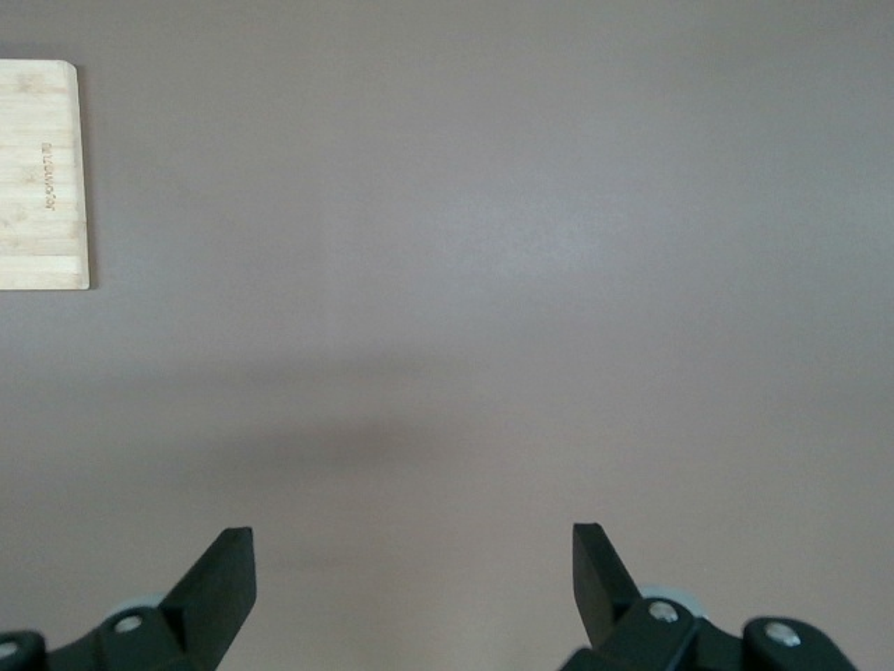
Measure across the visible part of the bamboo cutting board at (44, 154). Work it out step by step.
Physical span: about 23.9 cm
Edge pixels: (44, 62), (44, 288)
Span in pixels = 288 - 62 = 226 px
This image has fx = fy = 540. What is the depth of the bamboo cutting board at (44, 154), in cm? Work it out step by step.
Distance = focal length * physical span / span in pixels = 540 * 23.9 / 226 = 57.1 cm
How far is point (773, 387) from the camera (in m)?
0.62
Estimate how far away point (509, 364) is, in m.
0.61
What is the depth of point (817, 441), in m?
0.63
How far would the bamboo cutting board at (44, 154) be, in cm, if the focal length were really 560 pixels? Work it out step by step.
Distance = focal length * physical span / span in pixels = 560 * 23.9 / 226 = 59.2 cm
